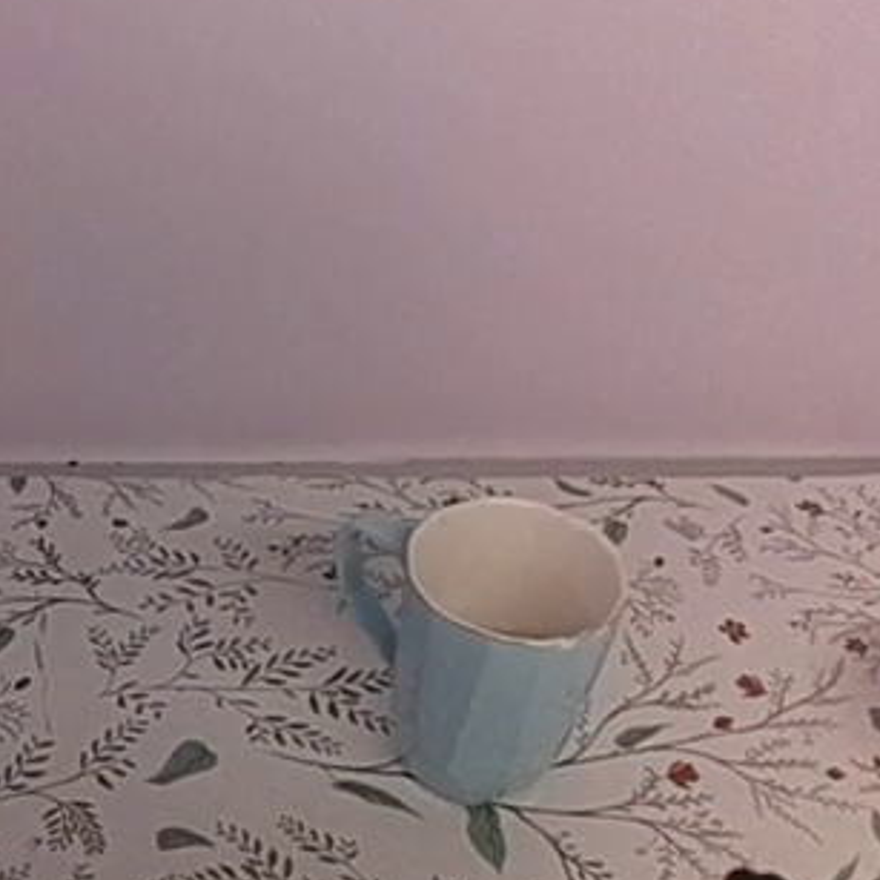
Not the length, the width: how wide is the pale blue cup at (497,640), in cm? 9.2 centimetres
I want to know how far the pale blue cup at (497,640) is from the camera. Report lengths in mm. 316 millimetres
